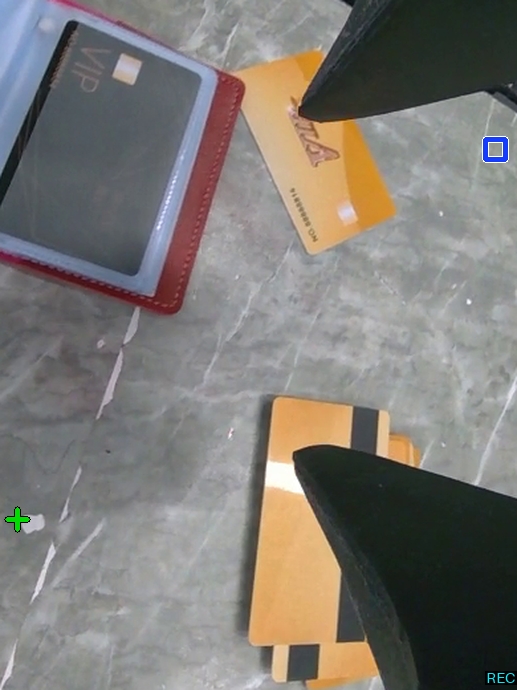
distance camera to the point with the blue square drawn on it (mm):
295
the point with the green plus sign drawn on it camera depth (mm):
190
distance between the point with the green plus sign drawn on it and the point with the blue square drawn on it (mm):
279
